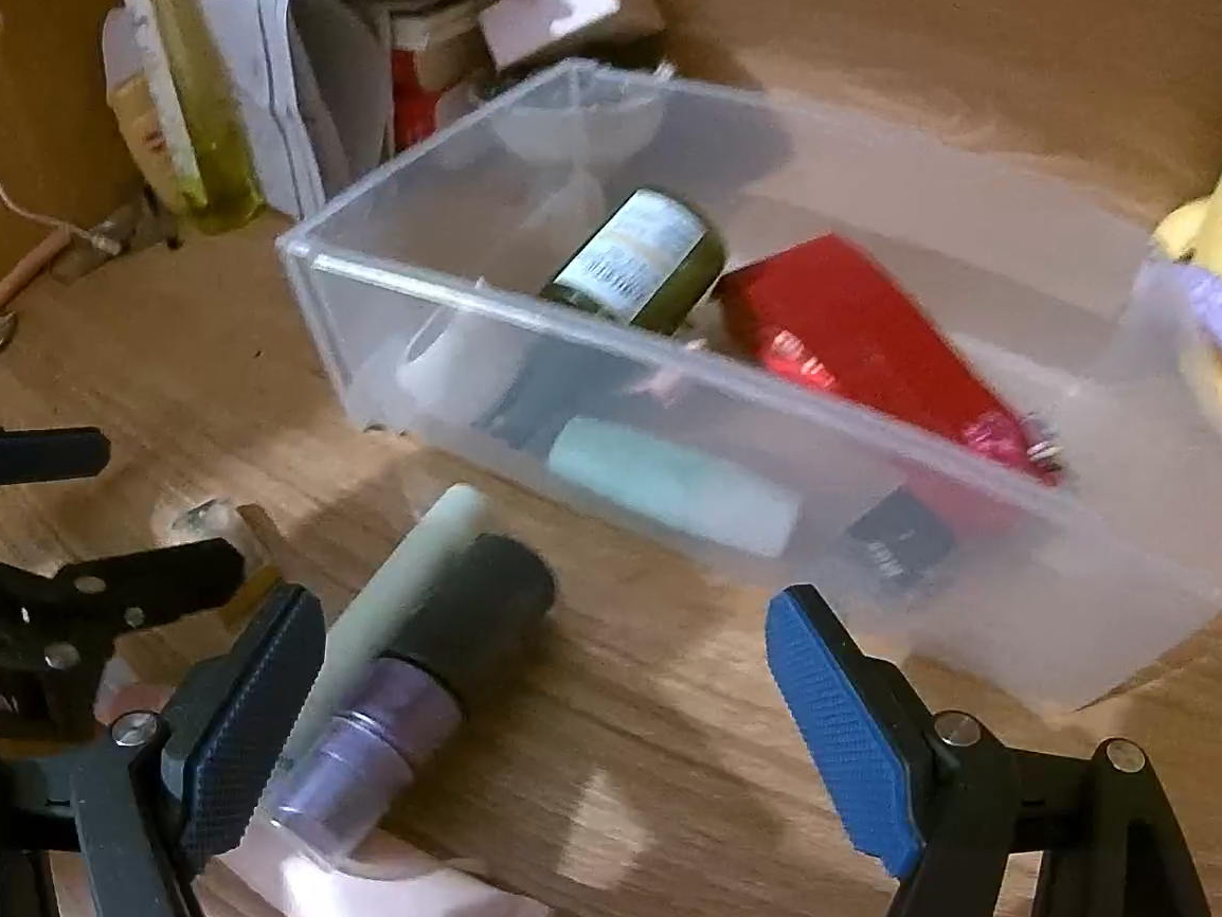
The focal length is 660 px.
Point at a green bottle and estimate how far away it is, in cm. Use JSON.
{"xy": [639, 264], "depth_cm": 18.9}
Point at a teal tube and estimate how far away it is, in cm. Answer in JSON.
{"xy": [670, 486], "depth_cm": 15.5}
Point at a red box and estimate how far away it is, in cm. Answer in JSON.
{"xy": [861, 348], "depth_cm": 18.6}
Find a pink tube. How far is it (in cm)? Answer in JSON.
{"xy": [406, 910], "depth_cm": 9.8}
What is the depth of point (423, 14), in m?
0.269
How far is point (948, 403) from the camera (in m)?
0.170
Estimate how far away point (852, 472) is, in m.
0.116
